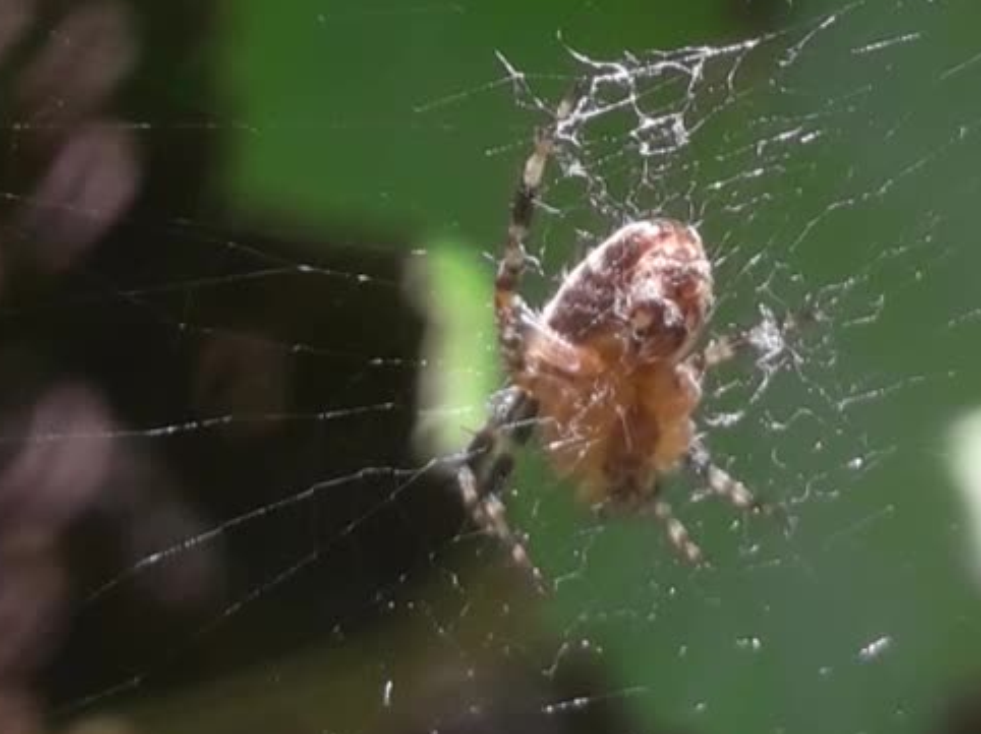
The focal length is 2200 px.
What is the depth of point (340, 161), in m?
0.105
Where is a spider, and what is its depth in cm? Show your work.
Position in the image: (603, 367)
Edges: (540, 580), (583, 96)
Apparent span = √((583 − 540)² + (580 − 96)²) = 486 px
Actual span ≈ 2.7 cm
Distance = focal length × actual span ÷ apparent span = 2200 × 2.7 ÷ 486 = 12.2 cm
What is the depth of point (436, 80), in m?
0.109
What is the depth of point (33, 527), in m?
0.106
